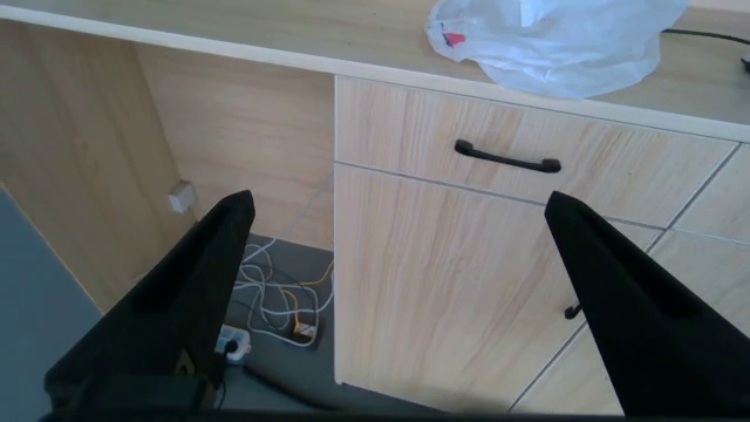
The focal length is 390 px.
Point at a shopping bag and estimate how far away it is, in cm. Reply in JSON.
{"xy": [563, 47], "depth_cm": 36.2}
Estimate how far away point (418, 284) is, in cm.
66.9
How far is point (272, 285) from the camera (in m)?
1.259
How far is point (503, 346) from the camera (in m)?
0.737
